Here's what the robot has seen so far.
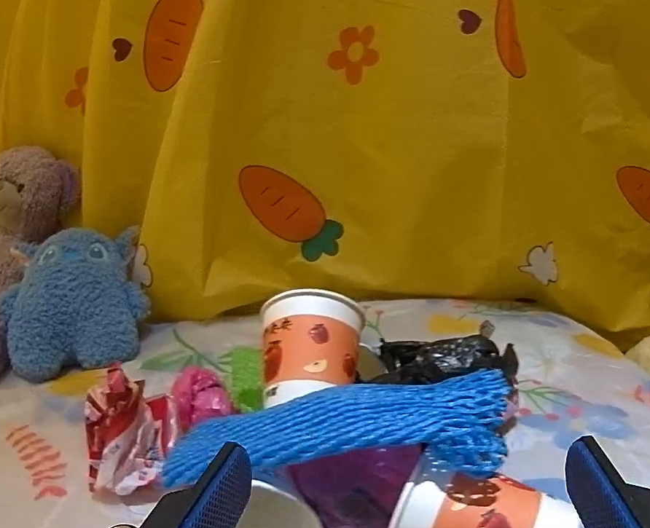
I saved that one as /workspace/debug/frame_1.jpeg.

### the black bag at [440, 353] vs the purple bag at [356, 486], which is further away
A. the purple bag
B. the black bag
B

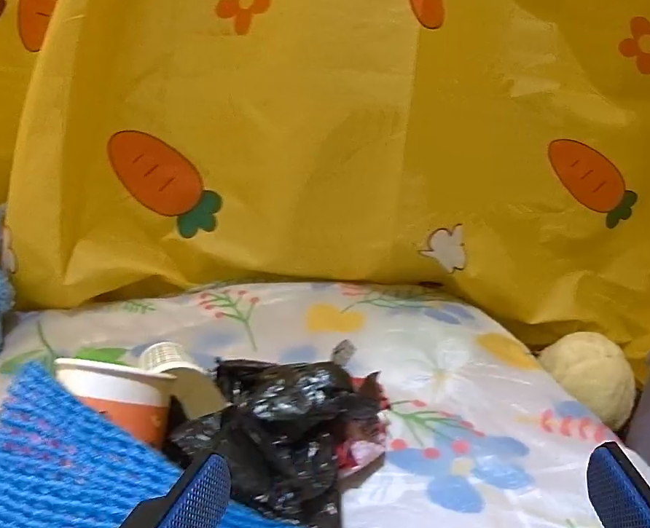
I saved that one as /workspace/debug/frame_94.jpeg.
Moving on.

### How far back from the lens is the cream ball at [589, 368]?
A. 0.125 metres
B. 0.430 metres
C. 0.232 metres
B

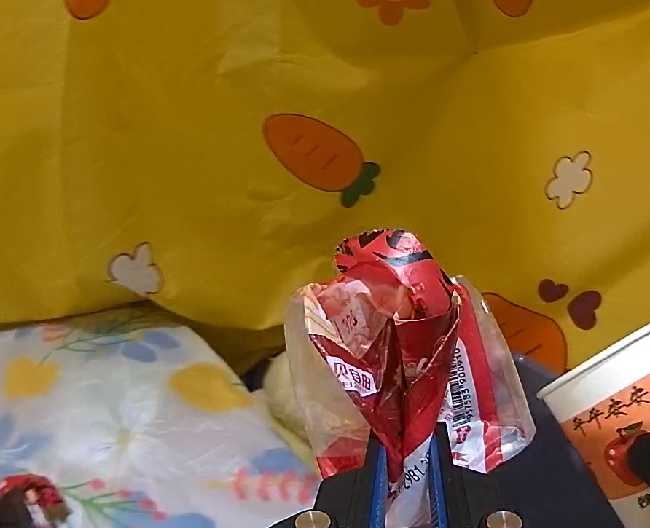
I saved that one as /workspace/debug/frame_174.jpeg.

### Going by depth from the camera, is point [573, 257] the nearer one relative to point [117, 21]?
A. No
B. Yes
A

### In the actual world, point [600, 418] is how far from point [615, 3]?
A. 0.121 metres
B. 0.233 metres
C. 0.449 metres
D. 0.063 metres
C

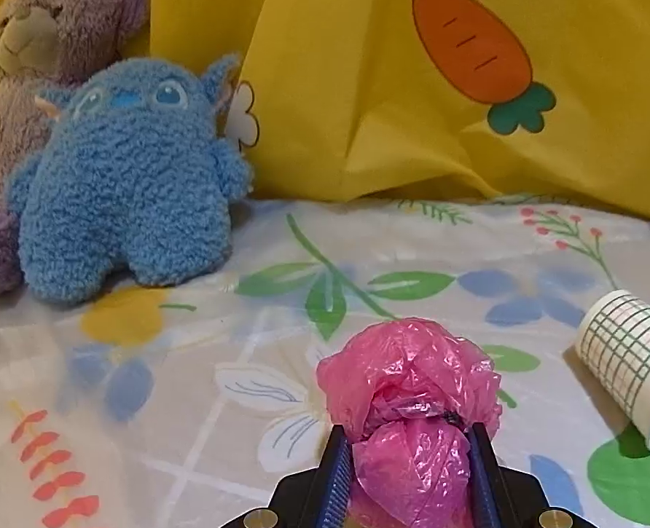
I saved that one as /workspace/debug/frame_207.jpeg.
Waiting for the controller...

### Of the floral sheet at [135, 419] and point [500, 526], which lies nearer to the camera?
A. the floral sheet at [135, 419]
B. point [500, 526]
B

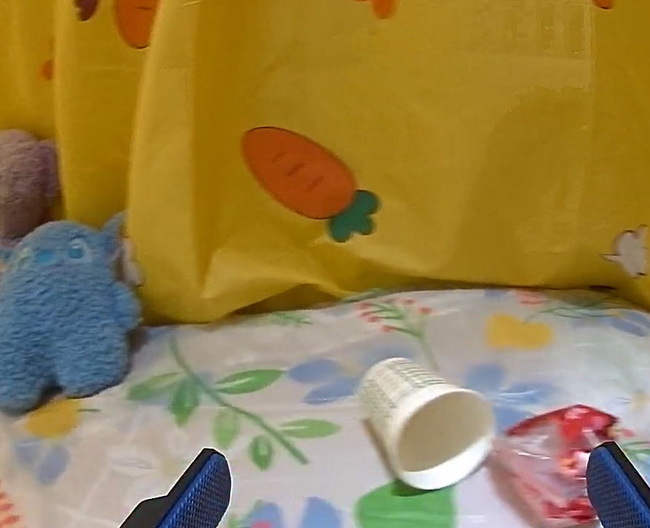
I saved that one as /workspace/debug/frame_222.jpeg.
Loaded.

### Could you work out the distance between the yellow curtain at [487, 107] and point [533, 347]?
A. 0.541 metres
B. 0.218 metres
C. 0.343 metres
B

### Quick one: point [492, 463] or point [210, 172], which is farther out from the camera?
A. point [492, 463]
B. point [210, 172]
B

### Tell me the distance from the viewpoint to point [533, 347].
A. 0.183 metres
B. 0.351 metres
B

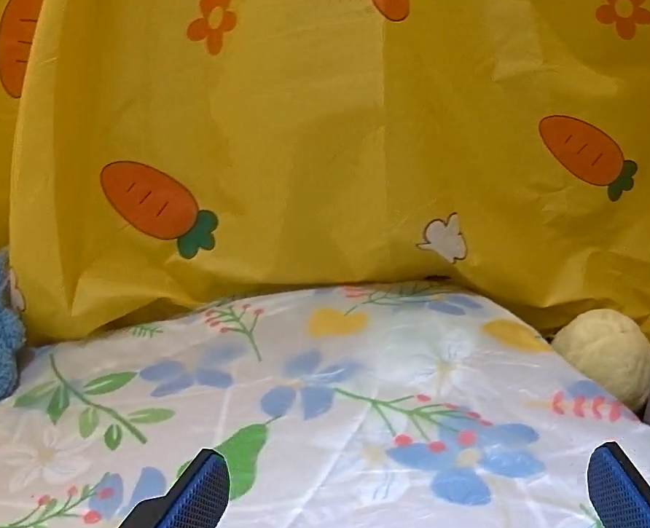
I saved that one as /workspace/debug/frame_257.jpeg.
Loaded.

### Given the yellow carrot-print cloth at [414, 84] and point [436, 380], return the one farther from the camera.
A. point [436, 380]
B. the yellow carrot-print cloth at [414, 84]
B

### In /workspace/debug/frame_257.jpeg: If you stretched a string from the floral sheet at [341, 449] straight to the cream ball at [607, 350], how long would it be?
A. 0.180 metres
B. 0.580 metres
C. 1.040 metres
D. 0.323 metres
D

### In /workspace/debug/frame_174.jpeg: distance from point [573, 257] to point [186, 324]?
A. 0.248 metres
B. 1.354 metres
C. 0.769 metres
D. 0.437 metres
D

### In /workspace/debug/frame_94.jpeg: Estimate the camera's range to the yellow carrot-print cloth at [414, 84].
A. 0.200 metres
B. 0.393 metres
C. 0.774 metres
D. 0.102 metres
B

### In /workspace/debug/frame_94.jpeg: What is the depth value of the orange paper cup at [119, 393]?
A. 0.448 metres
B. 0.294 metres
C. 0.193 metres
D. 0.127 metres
C

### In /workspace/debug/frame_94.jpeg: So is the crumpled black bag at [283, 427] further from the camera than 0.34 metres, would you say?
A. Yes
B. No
B

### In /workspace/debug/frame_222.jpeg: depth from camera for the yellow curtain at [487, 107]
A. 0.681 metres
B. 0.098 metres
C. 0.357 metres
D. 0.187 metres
C

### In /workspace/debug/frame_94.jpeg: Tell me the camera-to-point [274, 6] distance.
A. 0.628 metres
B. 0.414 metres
B

